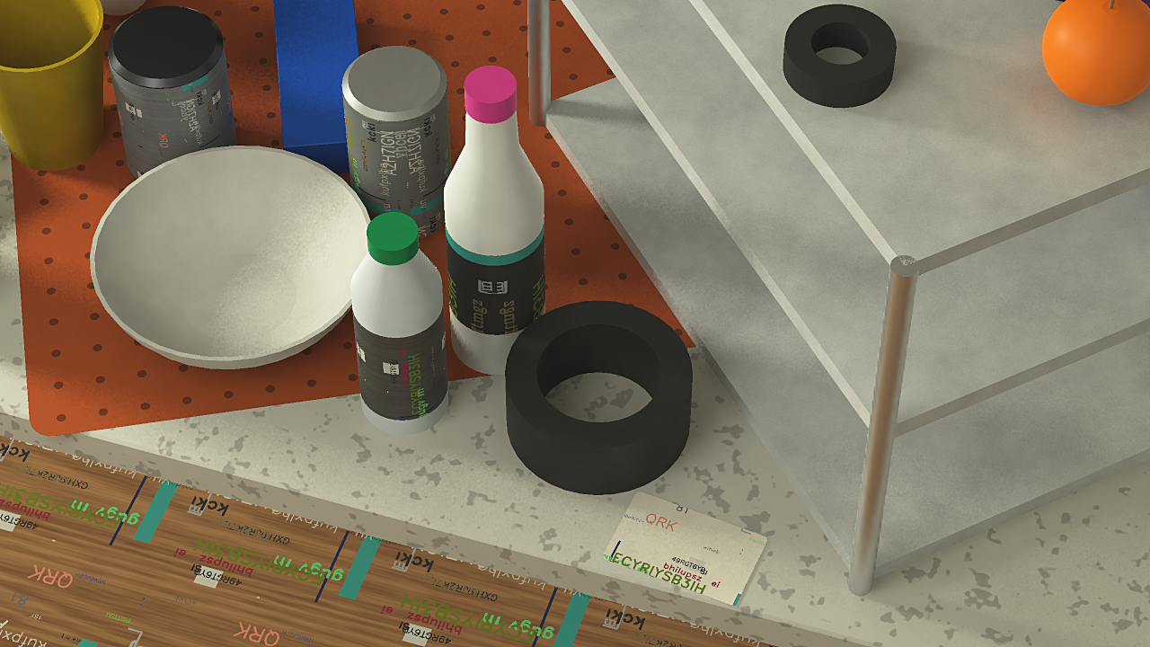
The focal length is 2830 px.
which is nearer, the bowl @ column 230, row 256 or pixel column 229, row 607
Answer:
bowl @ column 230, row 256
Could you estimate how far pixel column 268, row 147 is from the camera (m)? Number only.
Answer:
1.83
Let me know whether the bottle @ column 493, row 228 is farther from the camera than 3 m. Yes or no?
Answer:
no
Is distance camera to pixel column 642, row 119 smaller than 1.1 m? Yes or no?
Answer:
no
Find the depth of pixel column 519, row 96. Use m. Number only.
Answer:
1.93
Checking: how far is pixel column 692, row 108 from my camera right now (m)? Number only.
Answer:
1.72
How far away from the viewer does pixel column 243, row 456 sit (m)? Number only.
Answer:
1.74
